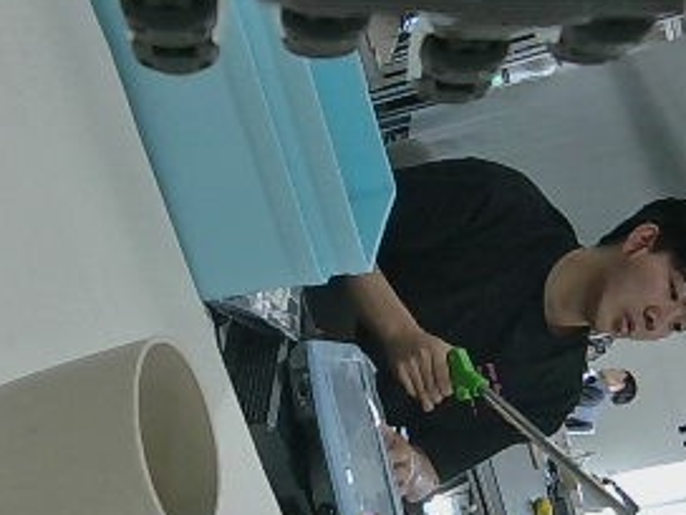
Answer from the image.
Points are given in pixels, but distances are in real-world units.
Operator: Compute the norm of the vector from point (1, 147) to point (175, 147).
Robot: 200 mm.
Operator: What distance is there between point (324, 208) and point (92, 124)?
Robot: 161 mm.
Operator: What distance separates point (117, 445) from point (316, 130)?
Robot: 395 mm.
Operator: For this image, determine the depth of point (283, 438).
Robot: 980 mm.
Operator: Are the camera and point (175, 147) less than 400 mm apart? Write 1 for yes and 0 for no.
Robot: 0
Operator: Give the depth of point (1, 147) relative to the camera.
Robot: 579 mm.
